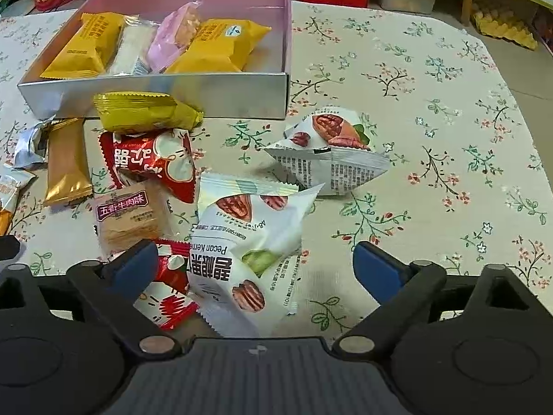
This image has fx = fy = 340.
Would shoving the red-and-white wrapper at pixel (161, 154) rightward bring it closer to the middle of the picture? Yes.
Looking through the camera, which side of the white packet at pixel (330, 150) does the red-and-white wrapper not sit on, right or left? Right.
